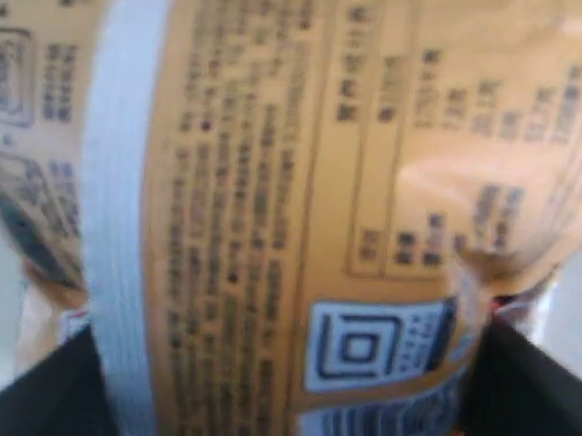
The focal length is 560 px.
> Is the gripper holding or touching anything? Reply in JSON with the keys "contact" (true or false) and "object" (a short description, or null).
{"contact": true, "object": "shiny orange-tan package with printed text"}
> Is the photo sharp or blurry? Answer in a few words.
Blurry, with smeared text
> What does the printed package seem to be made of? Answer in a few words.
Shiny, flexible plastic film
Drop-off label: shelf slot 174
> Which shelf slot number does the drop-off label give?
The label gives shelf slot 174.
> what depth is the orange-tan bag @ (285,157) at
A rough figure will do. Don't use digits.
seven centimetres
